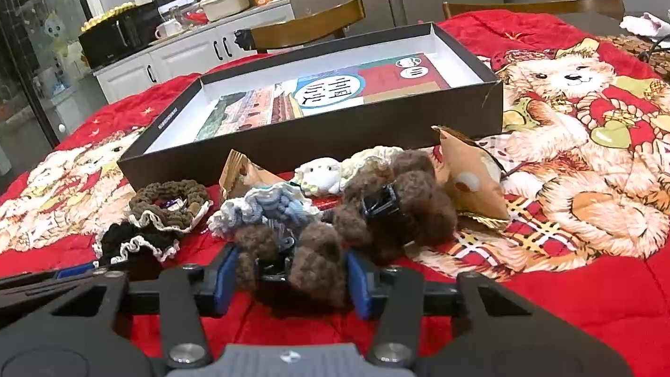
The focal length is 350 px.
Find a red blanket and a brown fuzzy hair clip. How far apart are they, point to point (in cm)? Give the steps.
Red blanket: pixel (584, 247), depth ≈ 12.3 cm
Brown fuzzy hair clip: pixel (367, 221), depth ≈ 15.3 cm
Difference in the image plane ≈ 10.9 cm
Depth difference = 15.3 - 12.3 = 3.0 cm
Distance = sqrt(difference in the image plane^2 + depth difference^2) = sqrt(10.9^2 + 3.0^2) = 11.3 cm
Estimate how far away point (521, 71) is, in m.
0.288
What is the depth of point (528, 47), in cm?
33.6
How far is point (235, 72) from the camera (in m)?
0.457
